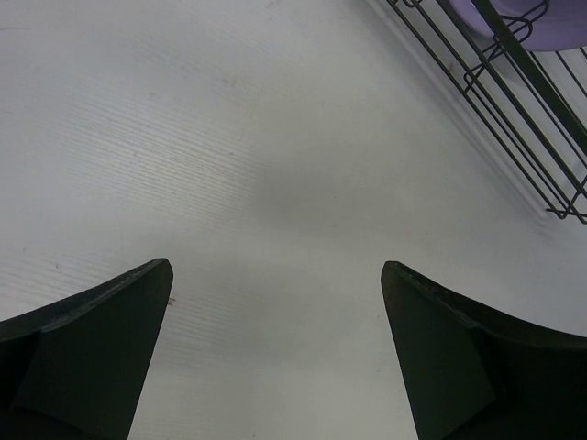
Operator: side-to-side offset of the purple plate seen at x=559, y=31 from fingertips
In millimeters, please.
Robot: 246 millimetres to the right
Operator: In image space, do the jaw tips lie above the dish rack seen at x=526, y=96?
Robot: no
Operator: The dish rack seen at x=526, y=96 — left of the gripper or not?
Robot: no
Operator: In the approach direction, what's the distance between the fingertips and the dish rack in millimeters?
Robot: 276 millimetres
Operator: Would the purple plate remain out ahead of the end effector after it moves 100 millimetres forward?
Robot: yes
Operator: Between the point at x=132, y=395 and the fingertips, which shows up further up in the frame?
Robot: the fingertips
